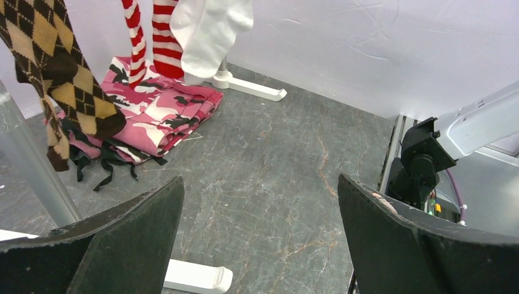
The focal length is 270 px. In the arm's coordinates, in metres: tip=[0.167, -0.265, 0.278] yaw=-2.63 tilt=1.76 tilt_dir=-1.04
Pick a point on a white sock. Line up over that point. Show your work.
White sock: pixel (208, 21)
Where the gripper would land: below the picture
Error right in the picture ≈ -0.089 m
Error up in the picture ≈ 0.393 m
Picture right, in the arm's axes = (cos(yaw), sin(yaw)) = (cos(-2.63), sin(-2.63)) = (-0.872, -0.490)
Picture up, in the arm's axes = (-sin(yaw), cos(yaw)) = (0.490, -0.872)
Move = error right * picture right + error up * picture up = -0.089 * (-0.872, -0.490) + 0.393 * (0.490, -0.872) = (0.270, -0.299) m
New position = tip + move = (0.167, -0.265) + (0.270, -0.299) = (0.437, -0.564) m
Distance to move = sqrt(0.270^2 + (-0.299)^2) = 0.403 m
Lined up before moving (within 0.02 m)? 0.403 >= 0.02, so no
